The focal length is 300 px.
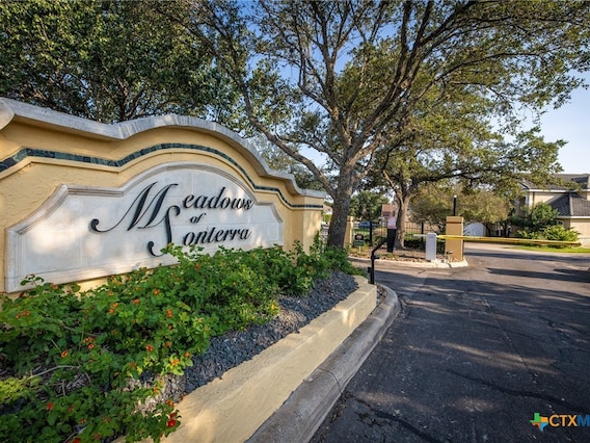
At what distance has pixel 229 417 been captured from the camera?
6.92ft

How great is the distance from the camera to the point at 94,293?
278 cm

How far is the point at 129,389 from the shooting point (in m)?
1.97

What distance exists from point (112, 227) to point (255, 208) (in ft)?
8.30

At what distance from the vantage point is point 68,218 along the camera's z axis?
2962 millimetres

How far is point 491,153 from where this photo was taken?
13052mm

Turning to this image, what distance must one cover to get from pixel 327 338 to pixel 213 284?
1536mm

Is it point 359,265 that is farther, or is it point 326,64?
point 359,265

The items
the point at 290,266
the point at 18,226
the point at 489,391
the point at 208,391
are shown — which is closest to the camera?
the point at 208,391

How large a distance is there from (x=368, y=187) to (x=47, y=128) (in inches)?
674

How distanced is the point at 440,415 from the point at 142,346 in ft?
9.04

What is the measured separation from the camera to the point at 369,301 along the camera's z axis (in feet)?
16.8

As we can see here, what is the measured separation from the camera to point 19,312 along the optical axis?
1.95 meters

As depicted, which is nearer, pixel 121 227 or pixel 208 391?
pixel 208 391

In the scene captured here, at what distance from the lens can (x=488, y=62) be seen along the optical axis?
805 centimetres

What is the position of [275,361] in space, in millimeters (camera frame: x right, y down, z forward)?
(-176, 1247, 2650)

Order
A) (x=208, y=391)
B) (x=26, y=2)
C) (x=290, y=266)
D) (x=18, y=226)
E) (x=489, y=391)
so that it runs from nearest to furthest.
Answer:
(x=208, y=391)
(x=18, y=226)
(x=489, y=391)
(x=290, y=266)
(x=26, y=2)

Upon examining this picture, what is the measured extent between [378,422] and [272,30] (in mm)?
9061

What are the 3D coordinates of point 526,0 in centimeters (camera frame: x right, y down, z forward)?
(461, -441, 608)

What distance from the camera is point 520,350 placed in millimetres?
4295

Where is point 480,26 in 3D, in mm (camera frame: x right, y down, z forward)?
(4268, -4496, 6992)

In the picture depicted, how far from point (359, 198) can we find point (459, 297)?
136ft

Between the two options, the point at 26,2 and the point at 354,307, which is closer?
the point at 354,307
